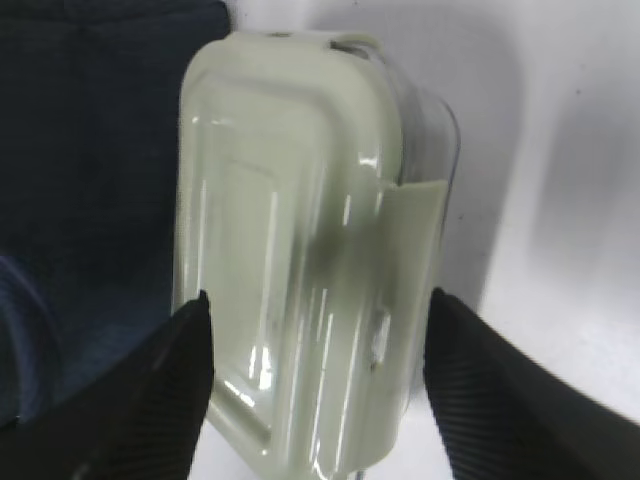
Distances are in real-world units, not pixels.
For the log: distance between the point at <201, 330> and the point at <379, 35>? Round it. About 5 inches.
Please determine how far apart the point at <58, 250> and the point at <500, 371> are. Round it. About 7 inches.
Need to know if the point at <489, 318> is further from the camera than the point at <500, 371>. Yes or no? Yes.
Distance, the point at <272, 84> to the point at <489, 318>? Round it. About 4 inches.
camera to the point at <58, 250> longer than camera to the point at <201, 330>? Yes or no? Yes.
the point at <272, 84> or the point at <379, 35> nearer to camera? The point at <272, 84>.
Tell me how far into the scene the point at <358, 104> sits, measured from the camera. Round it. About 5 inches.
